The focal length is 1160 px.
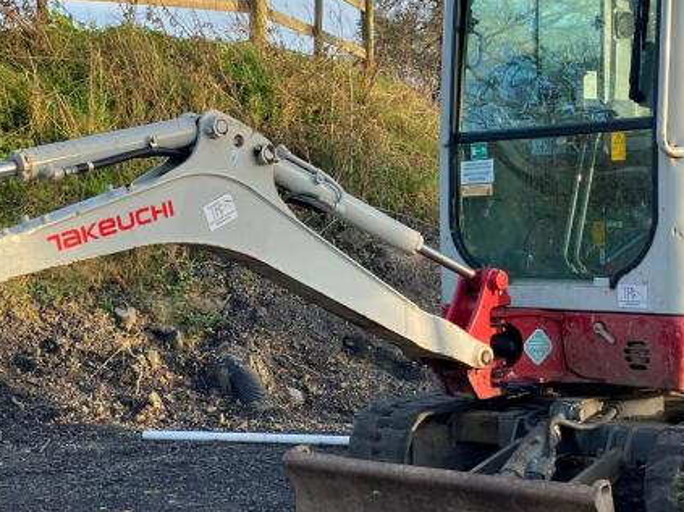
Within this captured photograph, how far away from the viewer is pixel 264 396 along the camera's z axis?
26.2ft

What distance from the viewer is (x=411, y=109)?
13.0 m

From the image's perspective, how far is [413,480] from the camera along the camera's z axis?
4561mm

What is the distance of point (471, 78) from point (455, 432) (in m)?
1.69

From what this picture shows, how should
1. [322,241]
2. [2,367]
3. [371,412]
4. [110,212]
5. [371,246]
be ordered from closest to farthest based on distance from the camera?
[110,212]
[322,241]
[371,412]
[2,367]
[371,246]

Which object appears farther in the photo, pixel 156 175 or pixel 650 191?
pixel 650 191

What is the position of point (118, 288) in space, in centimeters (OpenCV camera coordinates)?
(-173, 25, 886)

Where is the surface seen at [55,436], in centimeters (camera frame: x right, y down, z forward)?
(-181, 114, 715)

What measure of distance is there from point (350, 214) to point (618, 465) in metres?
1.58

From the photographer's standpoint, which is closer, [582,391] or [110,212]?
[110,212]

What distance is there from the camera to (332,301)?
4.64 meters

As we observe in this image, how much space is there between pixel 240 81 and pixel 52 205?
2.95 meters

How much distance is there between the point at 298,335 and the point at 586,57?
4.25 m

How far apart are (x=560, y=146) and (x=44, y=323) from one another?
4442 mm

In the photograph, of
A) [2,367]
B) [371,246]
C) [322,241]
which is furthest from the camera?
[371,246]

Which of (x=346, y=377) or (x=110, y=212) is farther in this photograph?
(x=346, y=377)

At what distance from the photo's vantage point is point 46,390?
25.2ft

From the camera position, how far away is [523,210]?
5454mm

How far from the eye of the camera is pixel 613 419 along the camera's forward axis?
5318mm

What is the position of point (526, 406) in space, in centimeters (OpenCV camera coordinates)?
(85, 70, 543)

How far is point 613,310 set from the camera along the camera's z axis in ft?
16.5

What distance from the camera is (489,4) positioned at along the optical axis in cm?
563

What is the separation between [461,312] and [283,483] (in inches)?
58.1
